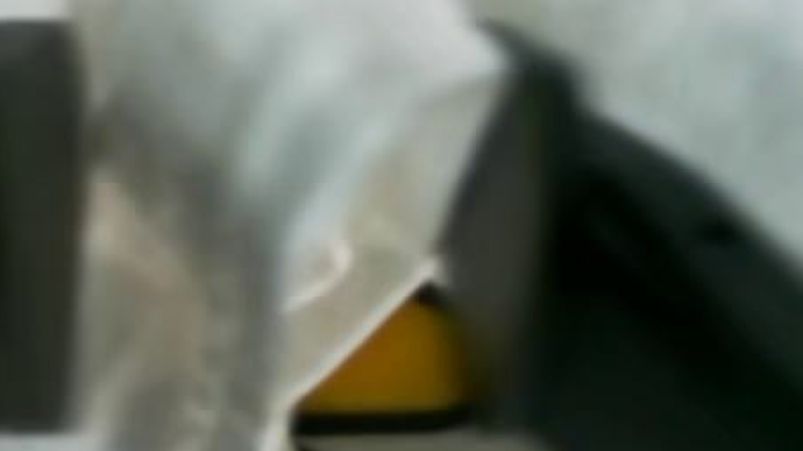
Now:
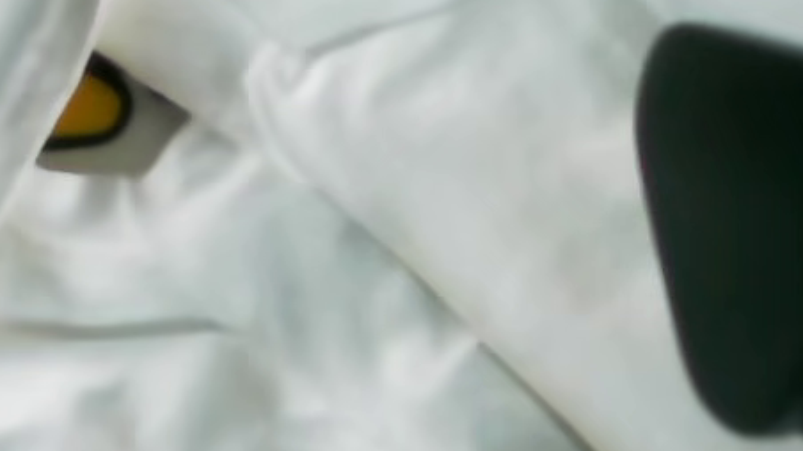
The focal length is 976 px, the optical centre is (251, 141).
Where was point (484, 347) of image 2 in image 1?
out of view
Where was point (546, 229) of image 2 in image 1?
out of view
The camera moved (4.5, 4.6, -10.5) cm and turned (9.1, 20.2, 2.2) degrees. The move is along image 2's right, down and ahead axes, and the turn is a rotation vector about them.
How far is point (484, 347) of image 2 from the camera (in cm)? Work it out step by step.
In image 1: out of view, so can't triangulate
Depth ~ 24.4 cm
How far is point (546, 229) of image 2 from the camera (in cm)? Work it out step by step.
In image 1: out of view, so can't triangulate
Depth ~ 24.7 cm
